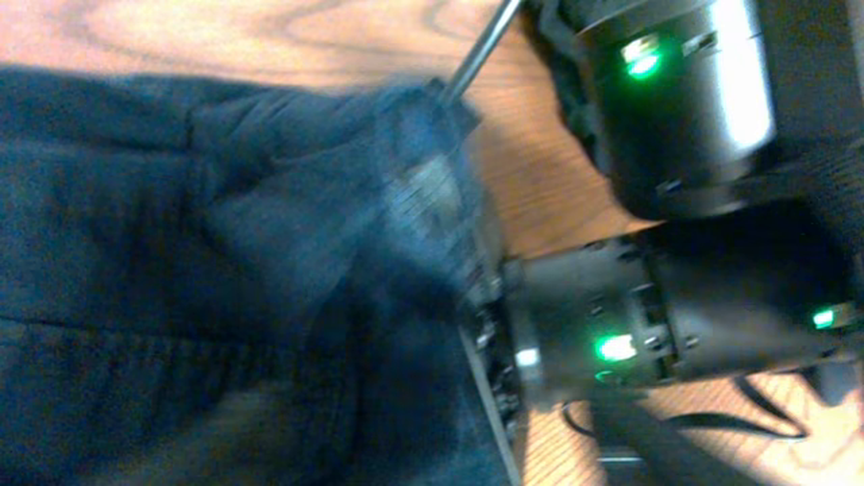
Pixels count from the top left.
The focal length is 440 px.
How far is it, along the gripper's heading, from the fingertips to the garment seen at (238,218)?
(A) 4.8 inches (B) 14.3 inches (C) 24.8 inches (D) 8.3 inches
A
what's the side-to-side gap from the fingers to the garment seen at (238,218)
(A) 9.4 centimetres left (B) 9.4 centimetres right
A
